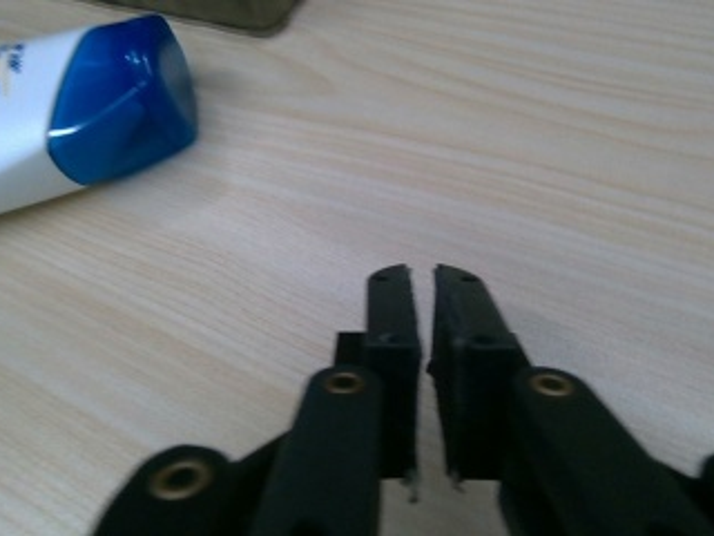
What's the range from the camera to the surface at (181, 101) in meters? Round it.
0.16m
What's the range from the camera to the surface at (543, 400) in meters? Round it.
0.06m
What's the range from the camera to the surface at (264, 434) in meters? Round it.
0.12m
What's the range from the camera to the surface at (710, 208) in meters? Round it.
0.14m
What's the range from the camera to the surface at (1, 450) in meters? Round it.
0.13m
What's the range from the camera to the surface at (181, 438) in meters? Round it.
0.12m
Distance of the surface at (641, 39) from the lens in meters? Round it.
0.17m
What distance is there between the surface at (181, 101) and the surface at (710, 208) in meters? Round it.
0.17m
